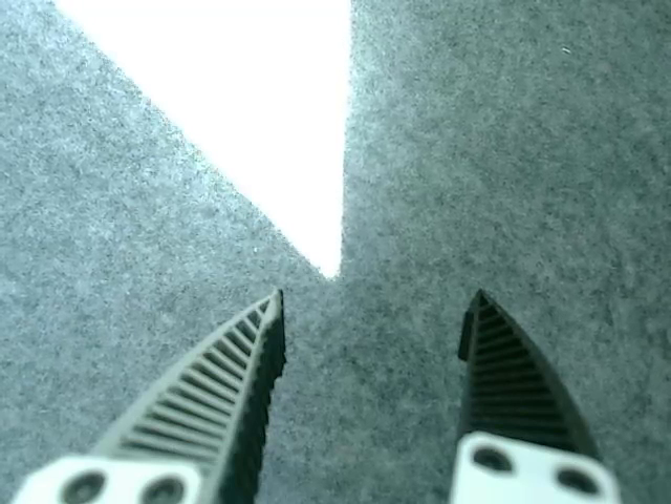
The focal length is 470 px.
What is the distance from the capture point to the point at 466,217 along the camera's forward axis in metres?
0.25

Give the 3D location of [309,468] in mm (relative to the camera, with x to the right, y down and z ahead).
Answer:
(-11, 96, 213)

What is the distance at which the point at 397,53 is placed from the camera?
0.27 m

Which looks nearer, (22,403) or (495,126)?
(22,403)

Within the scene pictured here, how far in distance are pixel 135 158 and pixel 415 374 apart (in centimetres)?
17.2

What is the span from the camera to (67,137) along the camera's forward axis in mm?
228

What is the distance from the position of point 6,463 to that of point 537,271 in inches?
10.35

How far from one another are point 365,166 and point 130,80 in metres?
0.13

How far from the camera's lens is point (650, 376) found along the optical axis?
25.1 centimetres

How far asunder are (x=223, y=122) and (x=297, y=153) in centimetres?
4.0

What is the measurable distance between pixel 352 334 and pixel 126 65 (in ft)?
0.58

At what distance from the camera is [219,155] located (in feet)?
0.78

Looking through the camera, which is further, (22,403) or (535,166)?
(535,166)

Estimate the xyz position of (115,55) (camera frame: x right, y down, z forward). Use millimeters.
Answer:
(-111, -100, 240)

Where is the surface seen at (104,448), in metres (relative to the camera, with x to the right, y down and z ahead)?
(-0.039, 0.033, 0.081)

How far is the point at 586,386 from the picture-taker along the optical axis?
0.799 feet

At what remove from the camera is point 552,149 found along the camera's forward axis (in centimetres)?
27.2

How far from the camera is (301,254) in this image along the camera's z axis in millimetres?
234

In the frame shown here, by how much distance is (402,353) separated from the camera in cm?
23.3

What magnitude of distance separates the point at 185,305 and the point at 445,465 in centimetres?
14.3
